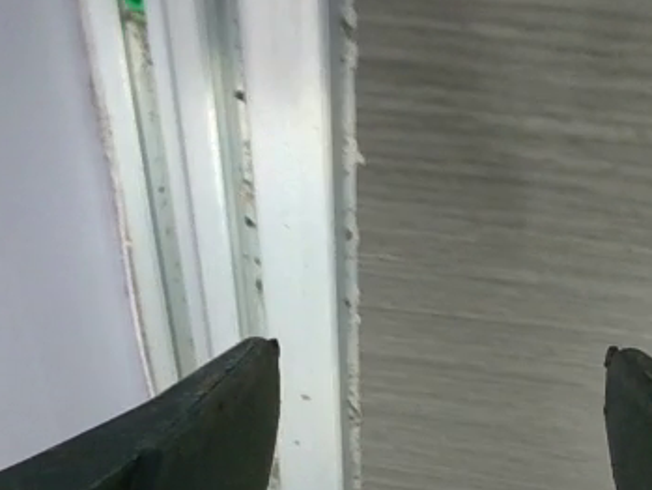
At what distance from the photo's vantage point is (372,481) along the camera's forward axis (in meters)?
0.233

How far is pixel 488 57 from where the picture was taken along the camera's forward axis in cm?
16.1

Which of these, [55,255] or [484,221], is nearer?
[484,221]

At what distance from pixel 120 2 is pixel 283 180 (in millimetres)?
70

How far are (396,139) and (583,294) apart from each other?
5.6cm

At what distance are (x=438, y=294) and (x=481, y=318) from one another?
0.012 meters

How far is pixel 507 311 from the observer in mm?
190

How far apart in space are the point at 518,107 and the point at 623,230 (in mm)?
36

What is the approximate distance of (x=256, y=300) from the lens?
0.235 metres

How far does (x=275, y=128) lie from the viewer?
0.668ft

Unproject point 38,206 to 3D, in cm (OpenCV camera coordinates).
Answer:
(-7.7, -1.0, 23.6)

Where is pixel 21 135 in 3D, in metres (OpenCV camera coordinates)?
(-0.078, -0.028, 0.225)

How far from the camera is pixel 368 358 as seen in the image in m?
0.210

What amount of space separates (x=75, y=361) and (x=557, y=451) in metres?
0.150

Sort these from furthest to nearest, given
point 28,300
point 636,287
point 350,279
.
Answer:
point 28,300 > point 350,279 > point 636,287

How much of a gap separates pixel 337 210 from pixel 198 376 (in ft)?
0.295

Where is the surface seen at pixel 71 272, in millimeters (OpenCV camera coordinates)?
(-74, 8, 255)

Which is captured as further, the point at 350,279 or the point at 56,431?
the point at 56,431

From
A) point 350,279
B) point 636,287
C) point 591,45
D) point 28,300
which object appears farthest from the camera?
point 28,300

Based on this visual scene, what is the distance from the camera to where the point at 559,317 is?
0.611 ft

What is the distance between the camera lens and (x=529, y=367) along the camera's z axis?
0.644 feet

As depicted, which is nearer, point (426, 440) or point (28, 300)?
point (426, 440)

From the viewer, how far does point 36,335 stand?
0.244 m
